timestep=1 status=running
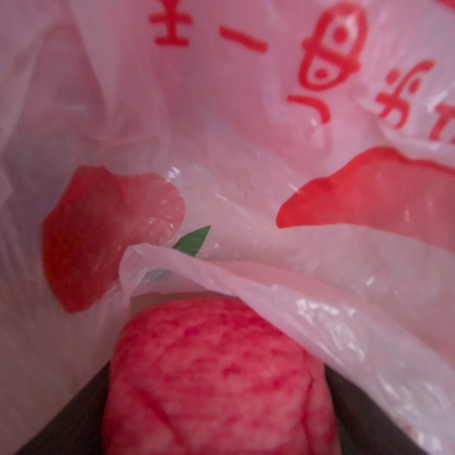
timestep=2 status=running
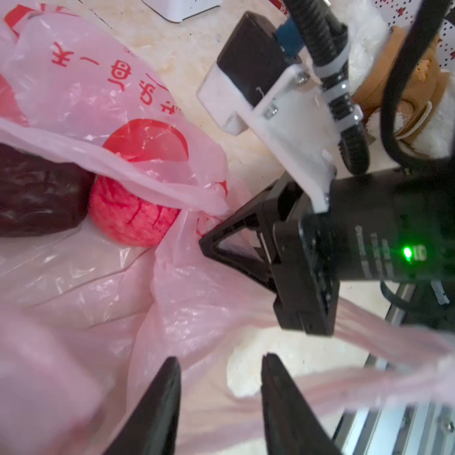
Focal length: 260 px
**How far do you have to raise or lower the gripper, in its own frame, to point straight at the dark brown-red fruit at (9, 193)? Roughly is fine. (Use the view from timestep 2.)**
Move 38 millimeters up.

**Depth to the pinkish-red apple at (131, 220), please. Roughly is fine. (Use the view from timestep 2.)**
It's roughly 171 millimeters from the lens.

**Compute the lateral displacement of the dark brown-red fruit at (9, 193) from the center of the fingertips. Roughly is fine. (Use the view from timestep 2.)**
118 millimeters to the left.

